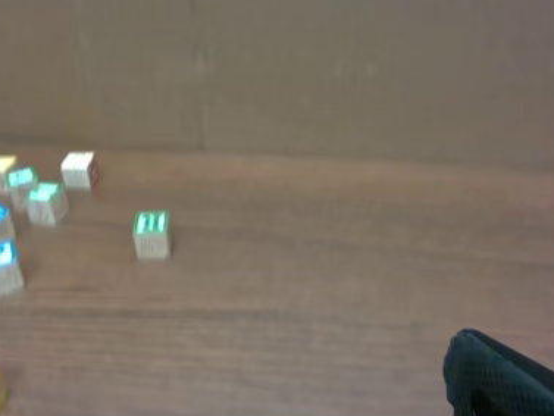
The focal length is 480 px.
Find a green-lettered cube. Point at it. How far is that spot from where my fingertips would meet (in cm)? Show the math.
Where the fingertips would meet: at (216, 352), depth: about 9.5 cm
Green-lettered cube: at (152, 222), depth: about 42.4 cm
Ahead = object depth - fingertip depth = 42.4 - 9.5 = 32.9 cm
Right of the fingertips: about -5.8 cm
Down from the fingertips: about 0.5 cm
Straight-line distance = sqrt(ahead^2 + right^2 + down^2) = sqrt(32.9^2 + (-5.8)^2 + 0.5^2) = 33.4 cm
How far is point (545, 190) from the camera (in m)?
0.491
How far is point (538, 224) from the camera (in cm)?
44.3
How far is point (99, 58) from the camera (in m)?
0.572
